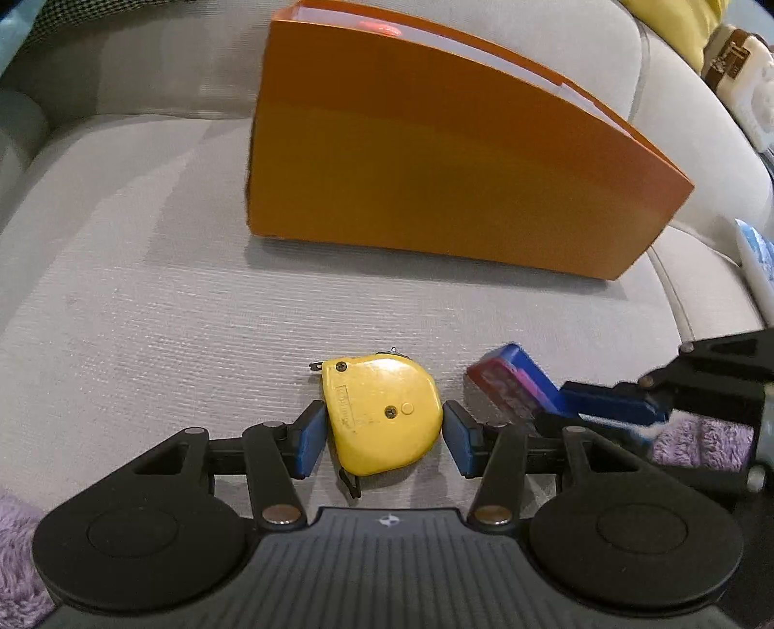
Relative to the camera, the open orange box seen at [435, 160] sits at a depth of 165 mm.
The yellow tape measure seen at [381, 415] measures 45 mm across.
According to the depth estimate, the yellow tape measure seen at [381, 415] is 137 mm from the camera.
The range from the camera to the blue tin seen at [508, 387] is 164 mm.
